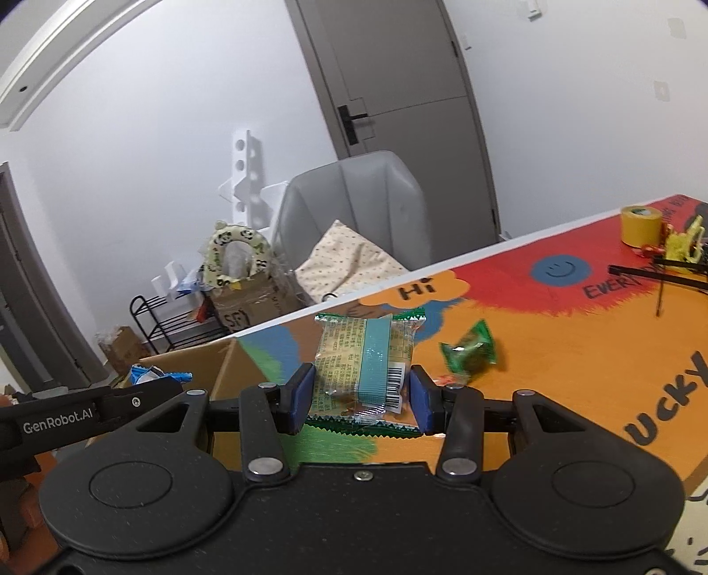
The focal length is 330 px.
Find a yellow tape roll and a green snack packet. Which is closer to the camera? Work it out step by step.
Yellow tape roll: at (640, 220), depth ≈ 37.2 cm
Green snack packet: at (465, 358), depth ≈ 30.7 cm
Depths: 30.7 < 37.2
Answer: green snack packet
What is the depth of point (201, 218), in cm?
183.4
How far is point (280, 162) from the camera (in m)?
1.75
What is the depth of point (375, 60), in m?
1.52
